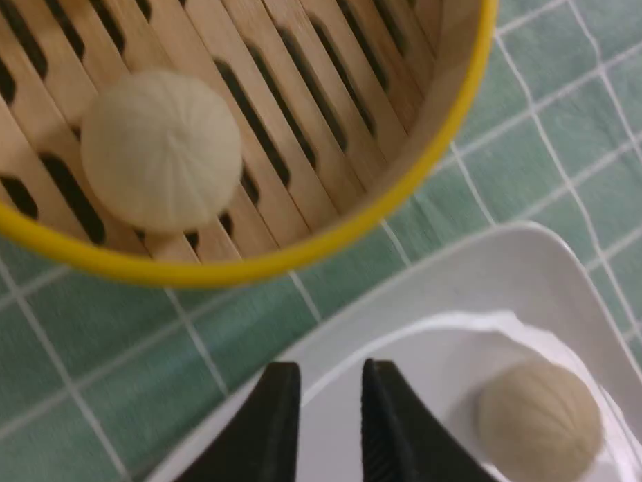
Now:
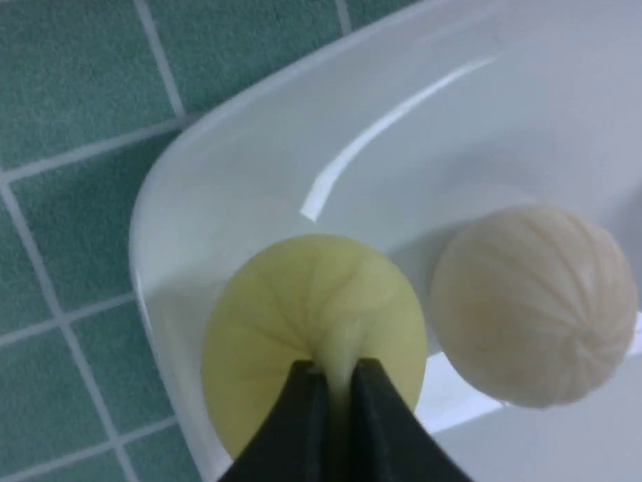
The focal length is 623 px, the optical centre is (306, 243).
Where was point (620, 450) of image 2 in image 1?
out of view
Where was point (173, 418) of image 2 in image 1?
out of view
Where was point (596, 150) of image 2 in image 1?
hidden
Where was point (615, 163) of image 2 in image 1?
hidden
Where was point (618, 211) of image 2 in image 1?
hidden
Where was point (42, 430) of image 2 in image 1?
out of view
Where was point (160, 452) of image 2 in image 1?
out of view
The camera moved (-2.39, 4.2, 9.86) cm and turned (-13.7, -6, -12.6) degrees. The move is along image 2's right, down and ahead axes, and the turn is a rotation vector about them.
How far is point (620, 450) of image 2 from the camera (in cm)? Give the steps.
Same point in image 1: out of view, so can't triangulate
Estimated depth ≈ 20.3 cm
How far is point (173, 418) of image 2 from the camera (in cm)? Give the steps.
Same point in image 1: out of view, so can't triangulate
Estimated depth ≈ 18.4 cm
